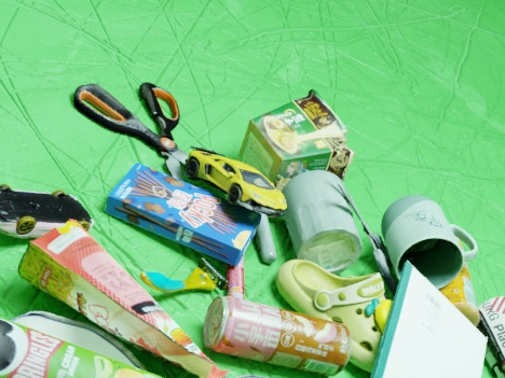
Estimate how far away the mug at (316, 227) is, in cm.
118.2
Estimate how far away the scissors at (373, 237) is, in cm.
119.7
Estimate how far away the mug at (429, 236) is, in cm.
122.1
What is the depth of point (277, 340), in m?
0.990
